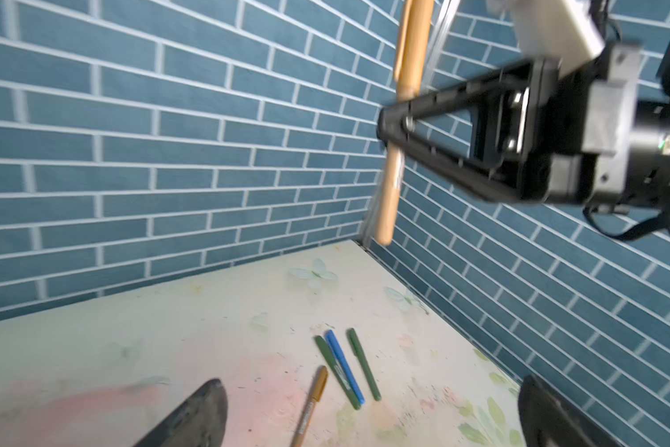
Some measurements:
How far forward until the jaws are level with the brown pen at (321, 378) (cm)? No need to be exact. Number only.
26

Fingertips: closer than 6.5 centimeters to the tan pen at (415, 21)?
No.

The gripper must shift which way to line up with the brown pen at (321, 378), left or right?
left

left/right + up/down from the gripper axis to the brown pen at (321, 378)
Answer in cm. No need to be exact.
8 to the left; 35 down

